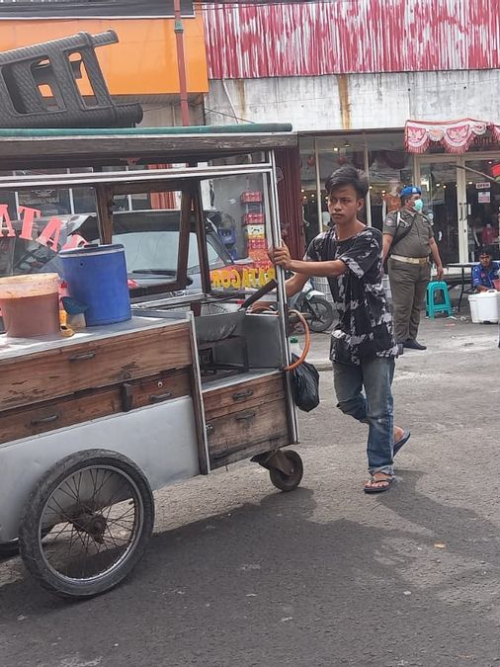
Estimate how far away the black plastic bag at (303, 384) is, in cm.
486.7
